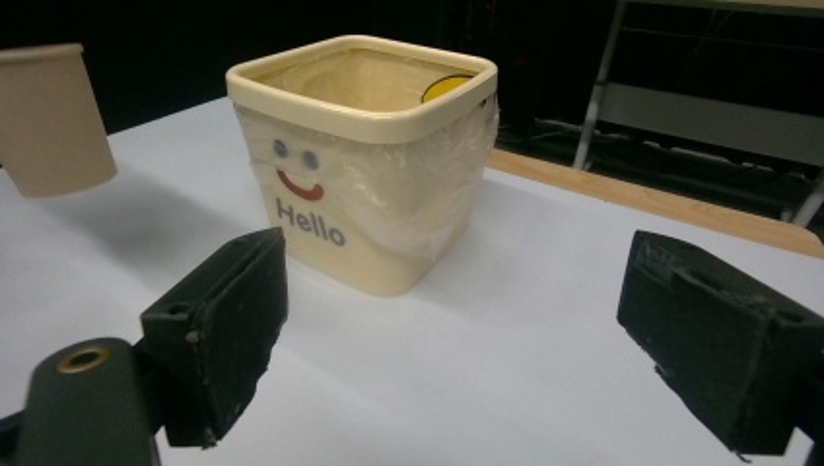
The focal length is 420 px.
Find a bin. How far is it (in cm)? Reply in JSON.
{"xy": [360, 204], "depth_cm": 27.5}
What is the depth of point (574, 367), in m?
0.28
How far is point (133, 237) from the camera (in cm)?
38.3
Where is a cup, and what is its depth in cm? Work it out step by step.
Pixel: (49, 117)
Endpoints: (34, 46), (63, 193)
Size in the image = √((63 - 34)² + (193 - 46)²) = 150 px
Physical size ≈ 8.6 cm
Distance = focal length · physical size / size in the image = 420 · 8.6 / 150 = 24.1 cm
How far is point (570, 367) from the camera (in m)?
0.28
